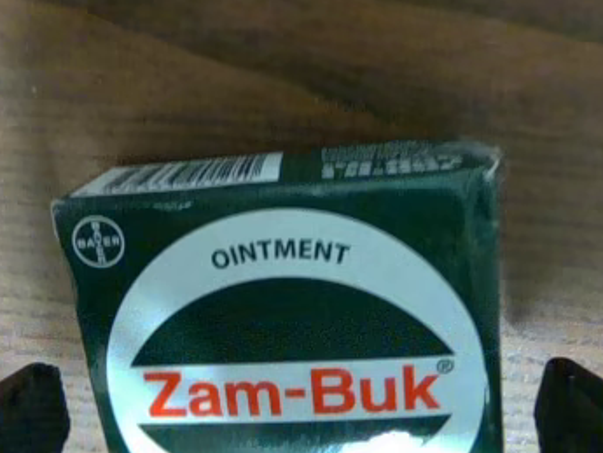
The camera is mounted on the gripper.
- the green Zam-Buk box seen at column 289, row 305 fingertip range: 0.023 m
